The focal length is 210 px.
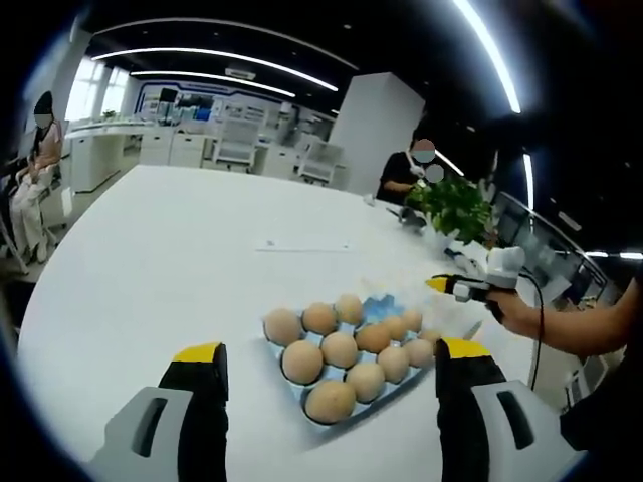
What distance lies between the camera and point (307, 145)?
2.599 m

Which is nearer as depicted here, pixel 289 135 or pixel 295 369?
pixel 295 369

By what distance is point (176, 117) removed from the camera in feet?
10.991

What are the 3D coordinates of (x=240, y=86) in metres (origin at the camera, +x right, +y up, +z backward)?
(-2.481, 4.491, -4.455)

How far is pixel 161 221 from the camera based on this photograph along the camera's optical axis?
354 mm

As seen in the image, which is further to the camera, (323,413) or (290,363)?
(290,363)

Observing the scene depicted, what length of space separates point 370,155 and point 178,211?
2.942 metres

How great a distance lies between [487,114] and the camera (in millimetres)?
2380

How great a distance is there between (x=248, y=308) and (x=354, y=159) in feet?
10.562

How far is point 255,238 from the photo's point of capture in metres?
0.436

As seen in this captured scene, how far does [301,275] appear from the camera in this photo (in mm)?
380

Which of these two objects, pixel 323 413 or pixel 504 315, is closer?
pixel 323 413

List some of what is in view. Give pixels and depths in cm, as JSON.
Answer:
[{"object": "person", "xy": [407, 171], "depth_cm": 146.9}, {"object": "blue egg tray", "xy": [379, 307], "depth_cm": 33.5}]

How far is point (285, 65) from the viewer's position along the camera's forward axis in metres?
3.488

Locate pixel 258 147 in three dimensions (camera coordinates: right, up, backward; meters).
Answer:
(-0.849, 1.199, -2.331)

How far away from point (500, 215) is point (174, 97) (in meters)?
9.018

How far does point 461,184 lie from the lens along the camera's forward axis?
0.701m

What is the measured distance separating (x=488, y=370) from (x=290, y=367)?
0.168 m
